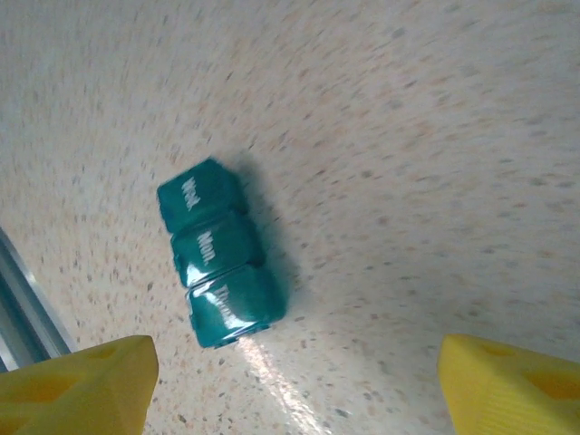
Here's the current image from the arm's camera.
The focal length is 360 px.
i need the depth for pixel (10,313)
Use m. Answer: ~0.239 metres
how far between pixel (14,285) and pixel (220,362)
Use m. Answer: ~0.169 metres
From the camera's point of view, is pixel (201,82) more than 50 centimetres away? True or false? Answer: false
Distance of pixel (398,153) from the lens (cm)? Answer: ~16.9 centimetres
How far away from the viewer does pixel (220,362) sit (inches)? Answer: ~7.1 inches
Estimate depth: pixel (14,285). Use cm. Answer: ~24.2 centimetres
